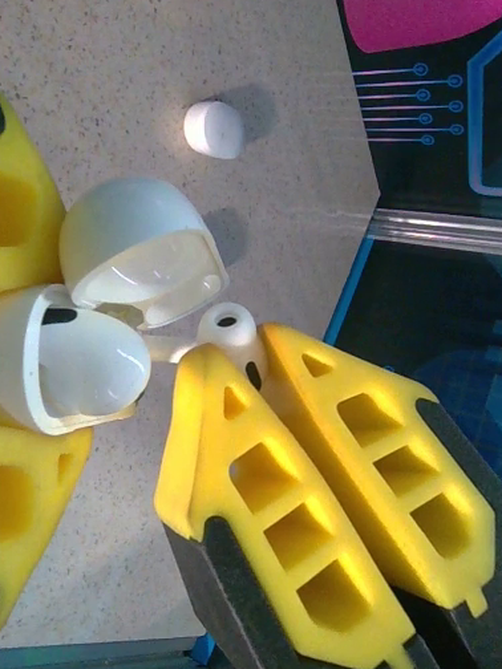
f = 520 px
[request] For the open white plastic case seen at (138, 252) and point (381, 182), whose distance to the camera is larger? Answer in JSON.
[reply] {"answer": "point (381, 182)"}
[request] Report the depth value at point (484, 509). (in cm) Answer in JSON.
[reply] {"answer_cm": 9.8}
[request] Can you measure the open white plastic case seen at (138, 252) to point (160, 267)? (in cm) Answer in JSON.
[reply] {"answer_cm": 0.7}
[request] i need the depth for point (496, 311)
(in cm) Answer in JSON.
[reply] {"answer_cm": 76.6}
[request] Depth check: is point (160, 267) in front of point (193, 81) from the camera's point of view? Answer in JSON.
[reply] {"answer": true}
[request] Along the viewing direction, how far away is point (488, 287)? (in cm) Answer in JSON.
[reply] {"answer_cm": 78.8}
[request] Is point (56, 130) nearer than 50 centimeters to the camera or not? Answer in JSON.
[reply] {"answer": true}
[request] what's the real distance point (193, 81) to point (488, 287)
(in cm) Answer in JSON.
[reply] {"answer_cm": 56.6}
